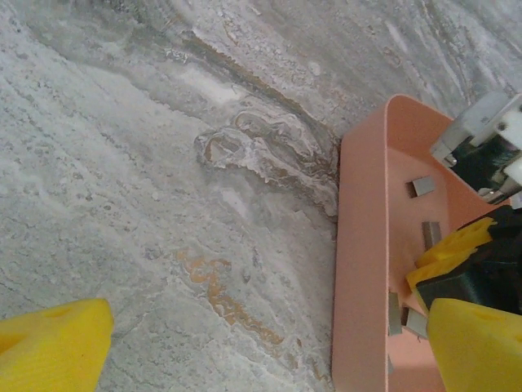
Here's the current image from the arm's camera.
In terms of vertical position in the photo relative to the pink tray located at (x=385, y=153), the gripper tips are further down.
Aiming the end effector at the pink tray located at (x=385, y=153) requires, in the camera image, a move up.
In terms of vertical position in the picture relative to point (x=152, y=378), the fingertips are further up.
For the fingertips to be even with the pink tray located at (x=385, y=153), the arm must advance 9 cm.
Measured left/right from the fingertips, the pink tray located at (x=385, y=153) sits 6 cm right.
